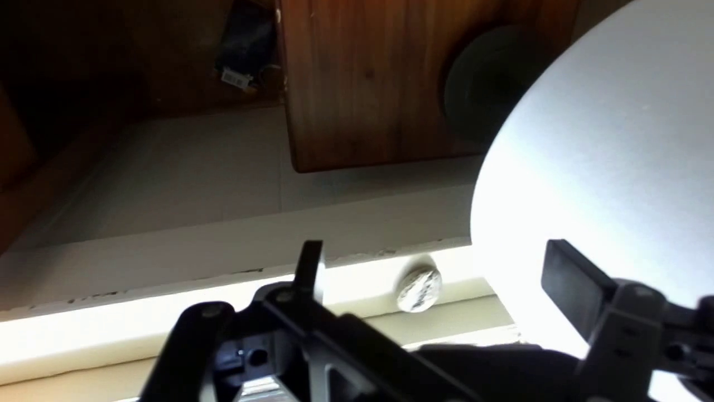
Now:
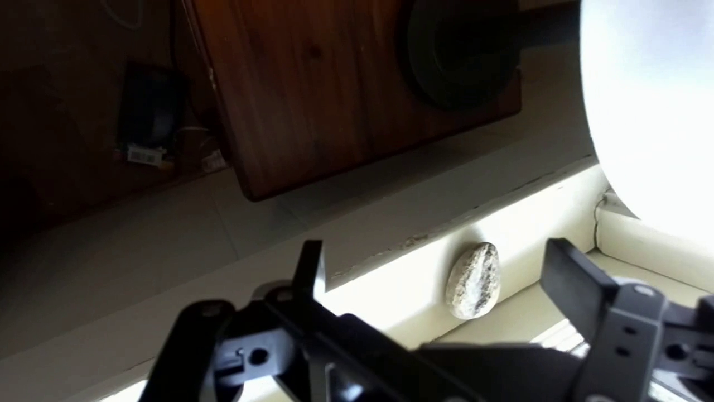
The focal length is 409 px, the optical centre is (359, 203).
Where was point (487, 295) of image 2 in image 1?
[422, 301]
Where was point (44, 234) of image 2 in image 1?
[151, 125]
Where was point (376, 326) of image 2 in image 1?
[346, 297]
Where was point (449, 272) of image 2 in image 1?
[402, 280]
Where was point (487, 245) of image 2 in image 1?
[431, 272]
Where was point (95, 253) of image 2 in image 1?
[185, 162]
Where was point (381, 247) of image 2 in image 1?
[363, 248]
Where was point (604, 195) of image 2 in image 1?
hidden
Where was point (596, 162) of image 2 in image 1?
hidden
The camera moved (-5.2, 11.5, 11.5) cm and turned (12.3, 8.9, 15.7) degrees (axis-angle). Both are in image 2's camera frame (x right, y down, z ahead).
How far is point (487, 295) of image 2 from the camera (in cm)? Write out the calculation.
In image 1: (422, 301)
Lens distortion: small
Without the rotation = (422, 301) rotated by (-12.3, -8.9, -15.7) degrees = (399, 383)
Parallax in x = 399 - 487 = -88 px
Pixels from centre = 399 - 359 = 40 px
Depth = (focal length × move right - pixels from centre × move ahead) / parallax = (409 × (-5.2) - 40 × 11.5) / (-88) = (-2126.8 - 460) / (-88) = -2586.8 / (-88) = 29.4 cm
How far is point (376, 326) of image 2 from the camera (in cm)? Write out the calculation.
In image 1: (346, 297)
Lens distortion: small
Without the rotation = (346, 297) rotated by (-12.3, -8.9, -15.7) degrees = (320, 406)
Parallax in y = 406 - 326 = 80 px
Pixels from centre = 406 - 203 = 203 px
Depth = (focal length × move down - pixels from centre × move ahead) / parallax = (409 × 11.5 - 203 × 11.5) / 80 = (4703.5 - 2334.5) / 80 = 2369 / 80 = 29.6 cm
